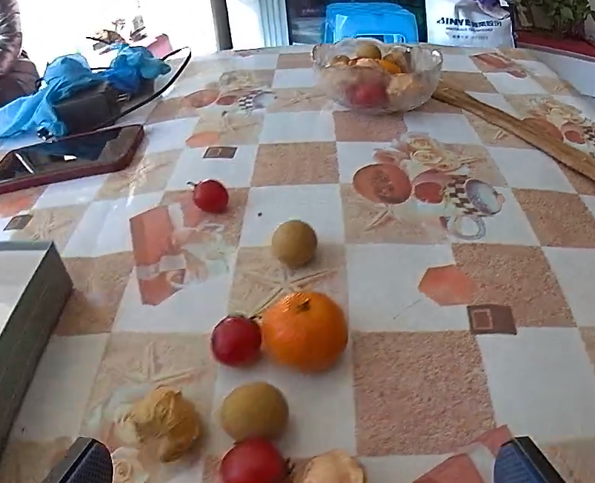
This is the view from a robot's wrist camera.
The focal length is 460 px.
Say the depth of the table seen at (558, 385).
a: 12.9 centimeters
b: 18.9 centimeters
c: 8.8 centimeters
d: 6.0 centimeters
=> b
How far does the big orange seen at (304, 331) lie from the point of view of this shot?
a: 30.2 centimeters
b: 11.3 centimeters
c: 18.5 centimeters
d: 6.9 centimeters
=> c
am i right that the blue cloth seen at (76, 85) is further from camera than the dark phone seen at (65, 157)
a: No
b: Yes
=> b
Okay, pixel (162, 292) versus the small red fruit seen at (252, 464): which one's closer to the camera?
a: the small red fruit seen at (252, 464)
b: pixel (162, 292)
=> a
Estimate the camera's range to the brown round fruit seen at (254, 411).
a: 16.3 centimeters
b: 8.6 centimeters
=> a
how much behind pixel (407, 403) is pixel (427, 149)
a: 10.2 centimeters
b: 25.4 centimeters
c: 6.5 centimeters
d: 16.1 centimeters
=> d
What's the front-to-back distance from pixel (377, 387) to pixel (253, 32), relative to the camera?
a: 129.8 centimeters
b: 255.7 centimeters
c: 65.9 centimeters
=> a
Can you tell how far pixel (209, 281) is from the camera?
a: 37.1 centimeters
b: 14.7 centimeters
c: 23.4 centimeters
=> c
